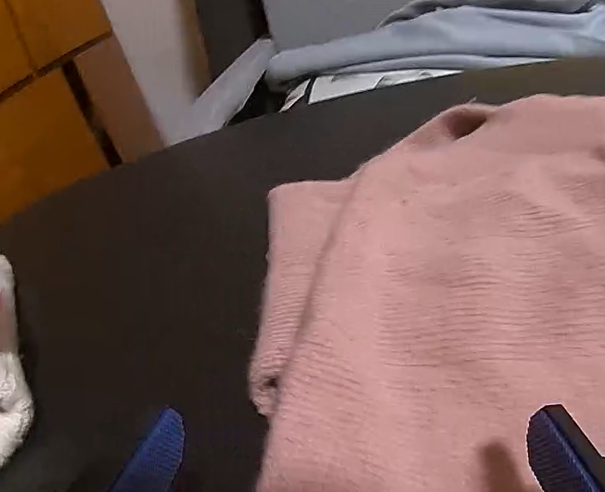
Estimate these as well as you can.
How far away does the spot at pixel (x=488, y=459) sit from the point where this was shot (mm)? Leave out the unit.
125
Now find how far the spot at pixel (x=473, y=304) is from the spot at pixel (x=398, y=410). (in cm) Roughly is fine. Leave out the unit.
5
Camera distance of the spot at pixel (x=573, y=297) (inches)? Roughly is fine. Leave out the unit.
6
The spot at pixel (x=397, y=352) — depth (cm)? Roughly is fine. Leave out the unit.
16
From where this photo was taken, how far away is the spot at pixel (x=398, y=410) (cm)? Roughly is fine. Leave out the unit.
15
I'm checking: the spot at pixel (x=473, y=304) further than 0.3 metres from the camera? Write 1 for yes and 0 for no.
0
